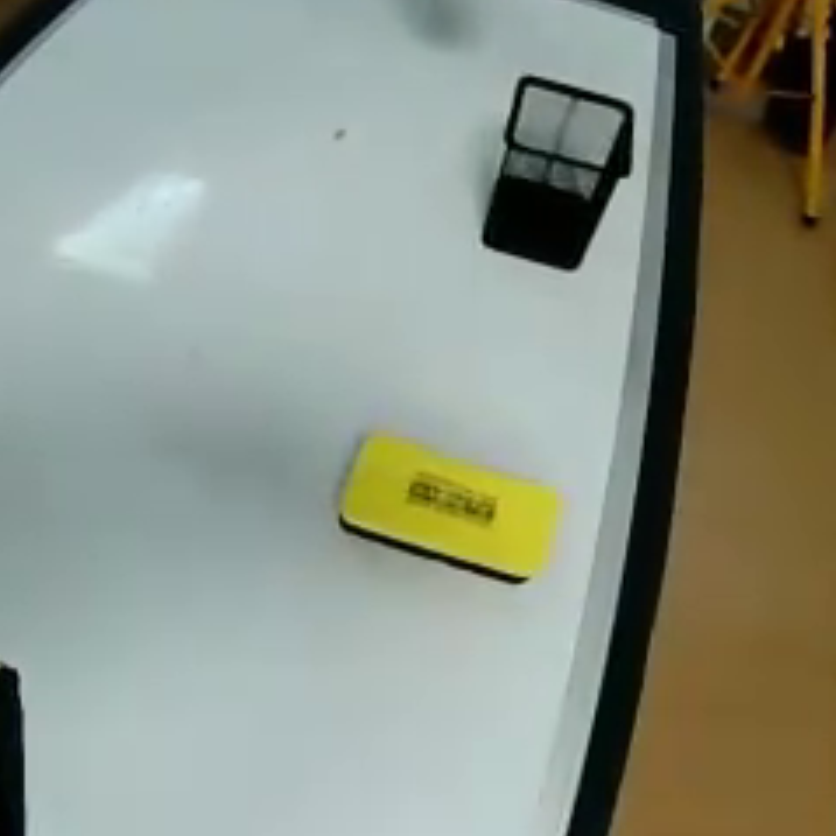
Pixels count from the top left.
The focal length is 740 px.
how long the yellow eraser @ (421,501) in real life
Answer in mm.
Approximately 111 mm
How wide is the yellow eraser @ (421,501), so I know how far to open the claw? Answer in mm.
Approximately 54 mm
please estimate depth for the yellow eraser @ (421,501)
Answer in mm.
Approximately 376 mm
